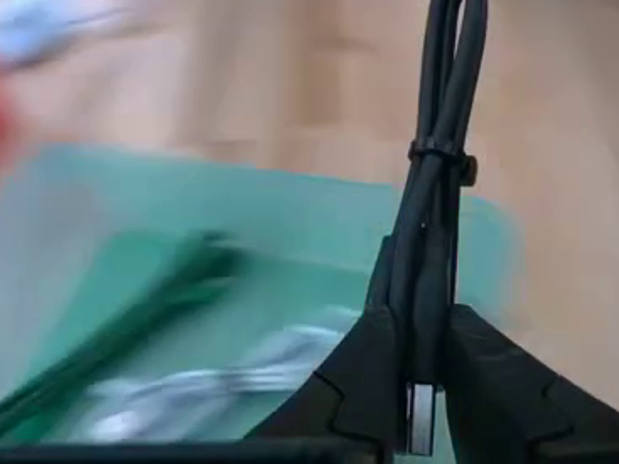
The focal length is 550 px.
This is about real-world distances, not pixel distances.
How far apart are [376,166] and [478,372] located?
245mm

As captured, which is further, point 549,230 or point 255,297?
point 255,297

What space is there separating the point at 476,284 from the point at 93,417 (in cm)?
19.8

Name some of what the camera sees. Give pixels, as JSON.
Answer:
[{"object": "black cable", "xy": [441, 112]}]

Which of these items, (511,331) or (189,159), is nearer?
(511,331)

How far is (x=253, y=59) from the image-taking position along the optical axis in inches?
15.63

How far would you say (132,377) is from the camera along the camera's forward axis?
28.5cm

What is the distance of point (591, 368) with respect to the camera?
8.70 inches

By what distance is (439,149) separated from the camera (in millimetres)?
107

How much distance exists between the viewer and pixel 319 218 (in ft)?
1.00

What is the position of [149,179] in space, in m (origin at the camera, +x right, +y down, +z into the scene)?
(-0.100, -0.033, 0.359)

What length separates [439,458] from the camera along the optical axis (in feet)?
0.72

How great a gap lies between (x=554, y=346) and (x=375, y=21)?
10.25 inches

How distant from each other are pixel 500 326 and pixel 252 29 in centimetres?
29.1

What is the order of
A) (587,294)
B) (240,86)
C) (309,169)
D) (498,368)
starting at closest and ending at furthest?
(498,368) < (587,294) < (309,169) < (240,86)

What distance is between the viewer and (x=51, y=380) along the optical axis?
28.2 centimetres

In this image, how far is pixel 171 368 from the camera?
0.28m

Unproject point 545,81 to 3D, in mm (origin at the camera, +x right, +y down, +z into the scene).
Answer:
(142, -90, 314)
